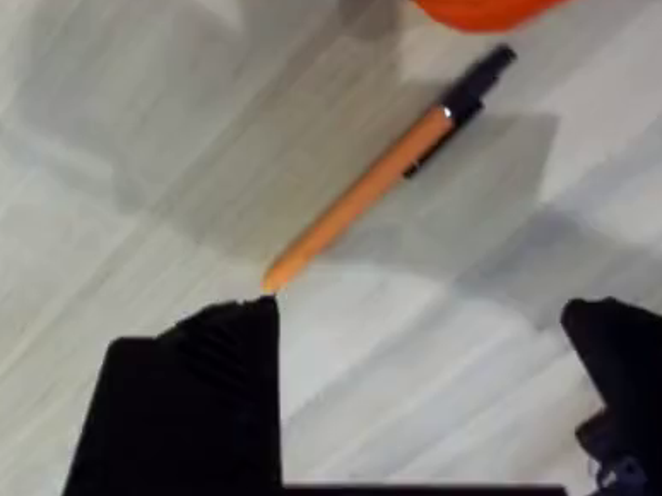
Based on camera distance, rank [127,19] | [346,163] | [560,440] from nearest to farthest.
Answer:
1. [127,19]
2. [346,163]
3. [560,440]

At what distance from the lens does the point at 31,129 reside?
0.793 feet

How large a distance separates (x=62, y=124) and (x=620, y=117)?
0.774 ft

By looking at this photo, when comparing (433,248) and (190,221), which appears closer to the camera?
(190,221)

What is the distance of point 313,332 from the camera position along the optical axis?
321 mm

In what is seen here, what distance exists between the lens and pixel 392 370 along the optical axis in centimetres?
34.5

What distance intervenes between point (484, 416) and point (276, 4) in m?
0.265

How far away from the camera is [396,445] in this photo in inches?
14.97

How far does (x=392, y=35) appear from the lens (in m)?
0.247

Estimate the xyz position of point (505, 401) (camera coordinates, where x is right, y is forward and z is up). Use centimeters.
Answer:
(10.2, 37.3, -9.0)

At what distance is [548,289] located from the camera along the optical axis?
0.332 m

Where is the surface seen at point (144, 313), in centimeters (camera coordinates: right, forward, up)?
(-9.1, 29.8, -3.2)

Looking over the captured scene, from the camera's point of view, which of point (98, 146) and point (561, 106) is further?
point (561, 106)

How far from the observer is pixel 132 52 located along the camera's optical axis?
9.19 inches

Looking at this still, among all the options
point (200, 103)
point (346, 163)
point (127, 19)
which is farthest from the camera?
point (346, 163)

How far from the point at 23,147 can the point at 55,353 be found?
110 mm

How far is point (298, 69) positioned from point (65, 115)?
0.094 meters

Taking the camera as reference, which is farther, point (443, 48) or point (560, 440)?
point (560, 440)

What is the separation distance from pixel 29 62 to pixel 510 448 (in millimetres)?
344

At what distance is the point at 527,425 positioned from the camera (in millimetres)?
388

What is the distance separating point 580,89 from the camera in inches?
10.76

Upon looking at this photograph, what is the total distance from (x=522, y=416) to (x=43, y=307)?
280mm

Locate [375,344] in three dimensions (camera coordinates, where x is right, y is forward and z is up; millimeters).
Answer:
(23, 333, -52)
